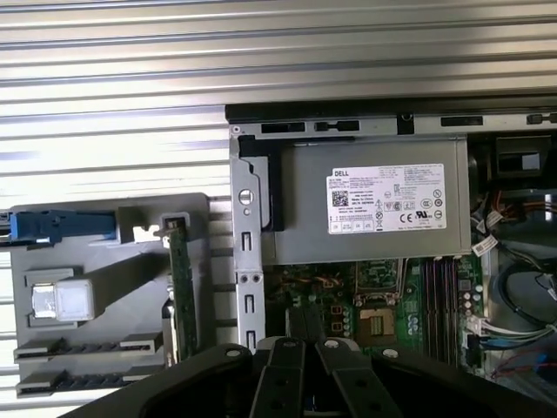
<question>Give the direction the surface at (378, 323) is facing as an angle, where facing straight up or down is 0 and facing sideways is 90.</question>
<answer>2°</answer>
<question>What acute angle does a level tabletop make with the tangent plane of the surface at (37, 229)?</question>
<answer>88°</answer>
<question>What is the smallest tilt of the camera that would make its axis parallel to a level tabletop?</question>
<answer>89°</answer>
